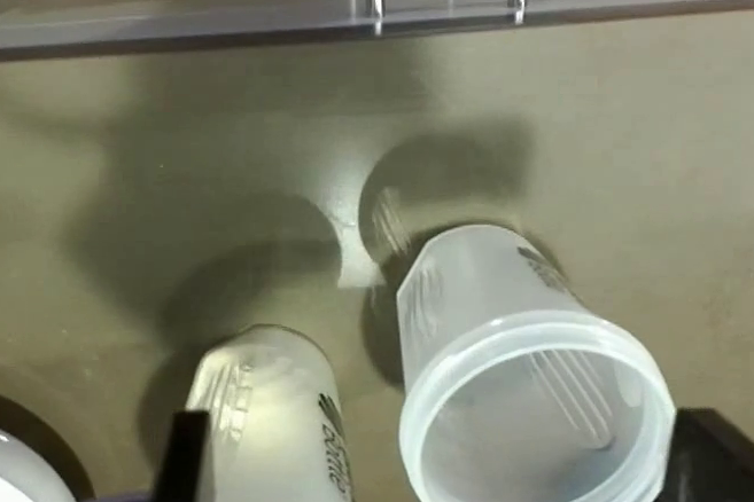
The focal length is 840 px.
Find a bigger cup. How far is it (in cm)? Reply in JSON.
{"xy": [539, 407], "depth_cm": 35.8}
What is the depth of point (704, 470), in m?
0.147
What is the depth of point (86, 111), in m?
0.359
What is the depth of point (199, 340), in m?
0.410
